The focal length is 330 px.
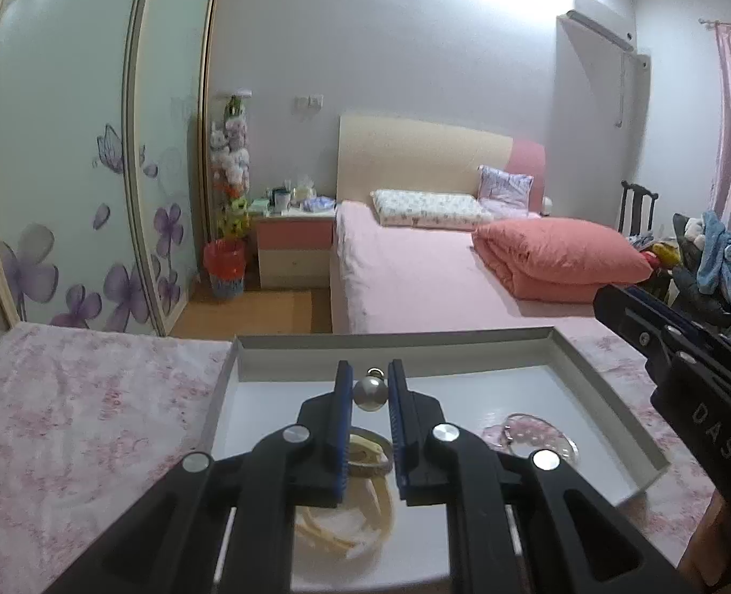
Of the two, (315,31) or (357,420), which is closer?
(357,420)

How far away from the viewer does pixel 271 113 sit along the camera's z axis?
1.749 meters

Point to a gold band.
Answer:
[366,456]

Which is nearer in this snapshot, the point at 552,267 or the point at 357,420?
the point at 357,420

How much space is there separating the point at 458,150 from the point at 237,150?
1366mm

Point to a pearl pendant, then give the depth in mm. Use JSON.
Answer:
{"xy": [369, 393], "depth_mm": 120}

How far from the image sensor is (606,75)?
1706 mm

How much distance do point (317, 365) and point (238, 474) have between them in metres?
0.215

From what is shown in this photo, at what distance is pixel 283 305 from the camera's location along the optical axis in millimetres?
1772

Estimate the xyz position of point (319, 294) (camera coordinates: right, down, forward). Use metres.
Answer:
(-0.269, -0.014, 1.905)

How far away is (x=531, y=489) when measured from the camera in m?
0.060

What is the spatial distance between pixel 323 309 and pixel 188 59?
1662mm

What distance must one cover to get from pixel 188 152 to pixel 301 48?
93.3cm

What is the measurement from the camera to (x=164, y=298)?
4.708 ft

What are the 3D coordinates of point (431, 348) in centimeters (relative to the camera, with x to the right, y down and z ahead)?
(6.1, 4.8, 29.9)

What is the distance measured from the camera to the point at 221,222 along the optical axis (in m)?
1.844

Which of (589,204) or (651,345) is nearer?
(651,345)

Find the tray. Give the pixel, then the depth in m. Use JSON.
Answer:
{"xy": [613, 413], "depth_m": 0.217}

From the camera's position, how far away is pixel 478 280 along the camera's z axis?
1211 millimetres

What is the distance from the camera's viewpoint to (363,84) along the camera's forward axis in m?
1.728
